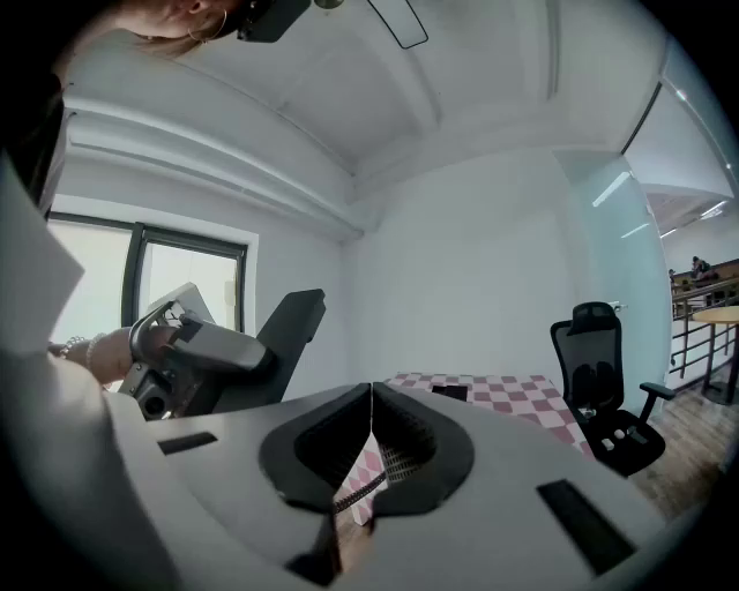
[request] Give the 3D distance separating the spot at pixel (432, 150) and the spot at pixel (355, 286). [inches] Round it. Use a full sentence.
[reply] The straight-line distance between the spot at pixel (432, 150) and the spot at pixel (355, 286) is 71in.
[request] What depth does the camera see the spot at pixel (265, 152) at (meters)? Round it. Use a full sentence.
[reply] The range from the camera to the spot at pixel (265, 152) is 1.31m.
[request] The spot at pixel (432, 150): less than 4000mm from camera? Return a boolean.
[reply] true
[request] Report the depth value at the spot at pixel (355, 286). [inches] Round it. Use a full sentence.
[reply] The spot at pixel (355, 286) appears at a camera distance of 79in.
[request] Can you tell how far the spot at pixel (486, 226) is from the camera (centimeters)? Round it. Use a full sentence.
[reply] The spot at pixel (486, 226) appears at a camera distance of 125cm.
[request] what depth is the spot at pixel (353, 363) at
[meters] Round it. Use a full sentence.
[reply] The z-distance from the camera to the spot at pixel (353, 363) is 1.97m.
